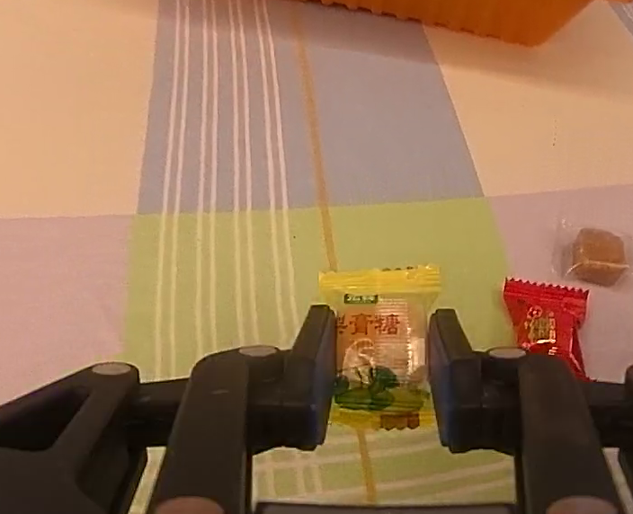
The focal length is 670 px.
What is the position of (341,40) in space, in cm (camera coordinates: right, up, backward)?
(1.2, 11.4, -34.1)

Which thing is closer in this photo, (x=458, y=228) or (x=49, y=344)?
(x=49, y=344)

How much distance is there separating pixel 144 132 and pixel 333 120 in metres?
0.087

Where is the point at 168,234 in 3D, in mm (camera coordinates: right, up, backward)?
(-58, 8, -259)

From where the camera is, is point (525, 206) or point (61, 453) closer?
point (61, 453)

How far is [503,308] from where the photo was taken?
25.2 cm

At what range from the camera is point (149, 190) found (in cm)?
27.1

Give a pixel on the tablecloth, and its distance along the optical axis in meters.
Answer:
[43, 149], 0.277 meters

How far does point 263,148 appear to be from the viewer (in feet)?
0.955

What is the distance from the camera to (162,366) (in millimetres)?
226

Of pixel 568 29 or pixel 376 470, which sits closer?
pixel 376 470

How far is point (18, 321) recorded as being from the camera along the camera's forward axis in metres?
0.229

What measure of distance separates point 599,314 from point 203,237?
16.1 cm

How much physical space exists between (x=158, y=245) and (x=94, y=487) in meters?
0.185

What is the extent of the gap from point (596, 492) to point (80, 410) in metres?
0.065

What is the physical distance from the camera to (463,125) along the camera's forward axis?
1.027ft

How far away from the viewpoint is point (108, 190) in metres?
0.269

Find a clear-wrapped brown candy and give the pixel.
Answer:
(601, 259)

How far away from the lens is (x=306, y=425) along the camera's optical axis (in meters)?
0.097
